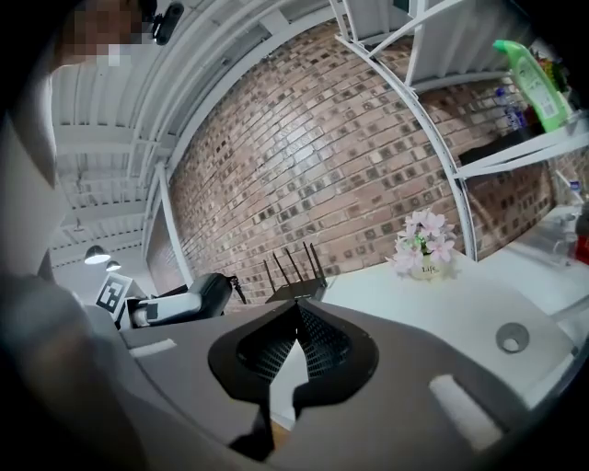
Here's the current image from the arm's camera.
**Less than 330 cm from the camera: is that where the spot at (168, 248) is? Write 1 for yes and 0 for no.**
1

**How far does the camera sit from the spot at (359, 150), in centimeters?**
52.8 cm

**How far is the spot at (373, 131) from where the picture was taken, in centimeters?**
48.3 cm

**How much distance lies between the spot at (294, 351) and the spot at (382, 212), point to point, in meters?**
0.591 m

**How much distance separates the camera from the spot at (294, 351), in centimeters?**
28.9 cm

